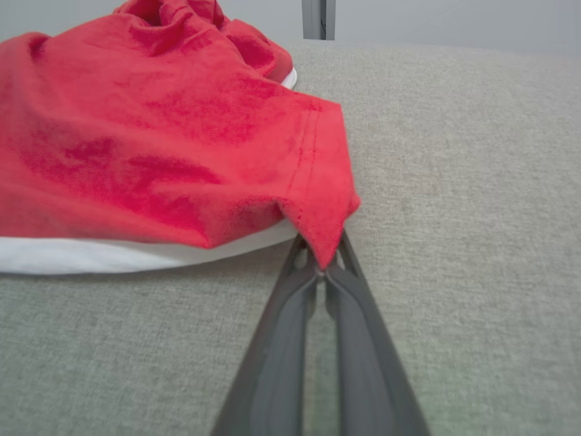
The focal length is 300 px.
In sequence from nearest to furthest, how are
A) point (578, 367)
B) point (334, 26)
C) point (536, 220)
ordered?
point (578, 367) → point (536, 220) → point (334, 26)

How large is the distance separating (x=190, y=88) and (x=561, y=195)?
0.629 ft

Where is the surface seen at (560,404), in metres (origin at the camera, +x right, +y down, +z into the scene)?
(0.087, 0.061, 0.083)

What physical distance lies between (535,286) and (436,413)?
66 mm

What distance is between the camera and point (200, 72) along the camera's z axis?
0.145 metres

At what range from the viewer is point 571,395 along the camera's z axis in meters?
0.085

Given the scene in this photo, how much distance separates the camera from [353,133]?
0.175m

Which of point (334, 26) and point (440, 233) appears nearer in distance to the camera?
point (440, 233)

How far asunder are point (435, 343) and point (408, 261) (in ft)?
0.108

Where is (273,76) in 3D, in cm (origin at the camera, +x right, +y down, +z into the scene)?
(-1.1, -8.9, 18.7)

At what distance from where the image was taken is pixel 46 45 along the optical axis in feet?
0.519

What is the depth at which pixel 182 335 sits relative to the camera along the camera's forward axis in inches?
4.38

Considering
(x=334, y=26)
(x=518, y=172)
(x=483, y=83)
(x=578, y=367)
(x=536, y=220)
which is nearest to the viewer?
(x=578, y=367)

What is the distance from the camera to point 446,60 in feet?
0.852

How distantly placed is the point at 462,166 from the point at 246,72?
4.80 inches

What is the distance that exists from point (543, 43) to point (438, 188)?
0.598 metres

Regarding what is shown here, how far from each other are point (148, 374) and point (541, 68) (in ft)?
1.216

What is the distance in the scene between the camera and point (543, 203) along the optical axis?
0.132 meters

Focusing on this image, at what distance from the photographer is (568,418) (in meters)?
0.081

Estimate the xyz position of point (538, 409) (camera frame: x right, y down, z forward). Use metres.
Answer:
(0.079, 0.062, 0.084)

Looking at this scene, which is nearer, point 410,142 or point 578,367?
point 578,367

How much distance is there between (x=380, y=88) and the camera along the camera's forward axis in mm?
215

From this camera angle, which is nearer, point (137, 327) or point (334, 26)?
point (137, 327)
